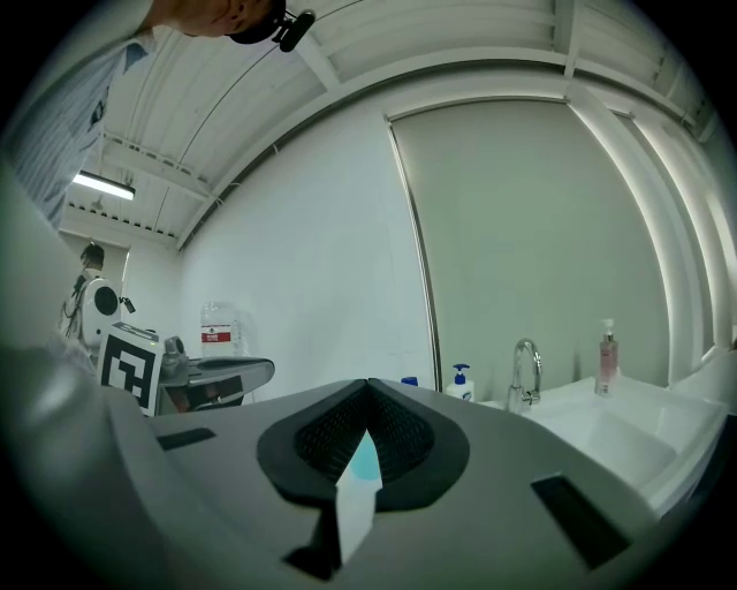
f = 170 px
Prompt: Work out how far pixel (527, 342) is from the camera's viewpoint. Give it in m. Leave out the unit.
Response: 0.325

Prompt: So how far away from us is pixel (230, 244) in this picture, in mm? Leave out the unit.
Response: 1320

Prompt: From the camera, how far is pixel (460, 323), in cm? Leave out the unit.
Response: 69.2

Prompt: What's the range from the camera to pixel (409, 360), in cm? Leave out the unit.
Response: 57.8

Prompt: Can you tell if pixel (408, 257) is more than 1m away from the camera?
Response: no

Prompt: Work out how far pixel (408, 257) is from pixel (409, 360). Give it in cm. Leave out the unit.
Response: 37.1

